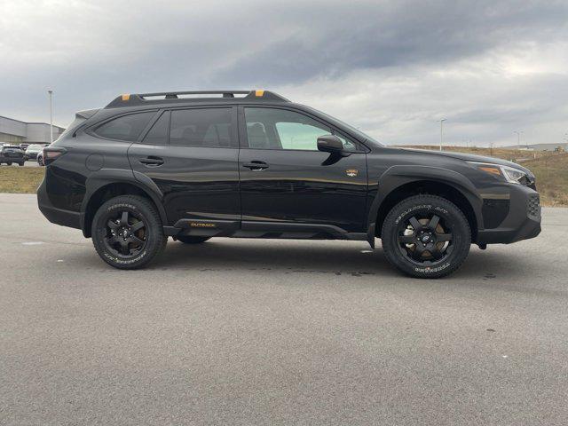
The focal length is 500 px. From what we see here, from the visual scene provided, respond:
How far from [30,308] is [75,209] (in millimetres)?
1656

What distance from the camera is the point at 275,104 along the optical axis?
5250 millimetres

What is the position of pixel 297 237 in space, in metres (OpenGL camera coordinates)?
(0.14, -0.25, -5.05)

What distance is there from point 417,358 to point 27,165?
42.4m

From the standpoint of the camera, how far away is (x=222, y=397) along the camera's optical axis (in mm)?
2475

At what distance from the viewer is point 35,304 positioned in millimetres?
4074

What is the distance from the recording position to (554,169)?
102 ft

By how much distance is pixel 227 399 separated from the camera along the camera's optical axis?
2.45m

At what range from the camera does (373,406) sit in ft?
7.78

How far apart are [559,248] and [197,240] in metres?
4.87

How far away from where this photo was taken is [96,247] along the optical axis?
5344mm

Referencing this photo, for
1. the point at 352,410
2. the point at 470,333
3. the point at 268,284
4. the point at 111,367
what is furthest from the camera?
the point at 268,284

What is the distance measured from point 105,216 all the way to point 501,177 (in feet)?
13.2

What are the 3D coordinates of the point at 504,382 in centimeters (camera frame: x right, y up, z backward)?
(115, -89, -262)

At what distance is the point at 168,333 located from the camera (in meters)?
3.40

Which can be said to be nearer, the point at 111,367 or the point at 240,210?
the point at 111,367

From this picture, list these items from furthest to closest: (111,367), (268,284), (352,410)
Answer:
(268,284) > (111,367) > (352,410)

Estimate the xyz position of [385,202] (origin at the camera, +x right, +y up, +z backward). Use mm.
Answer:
(1023, 103, -5047)

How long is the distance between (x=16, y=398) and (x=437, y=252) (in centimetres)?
374

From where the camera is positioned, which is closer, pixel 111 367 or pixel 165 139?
pixel 111 367

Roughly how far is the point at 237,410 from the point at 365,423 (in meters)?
0.59

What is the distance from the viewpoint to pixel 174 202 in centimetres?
522

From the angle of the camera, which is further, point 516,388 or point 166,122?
point 166,122
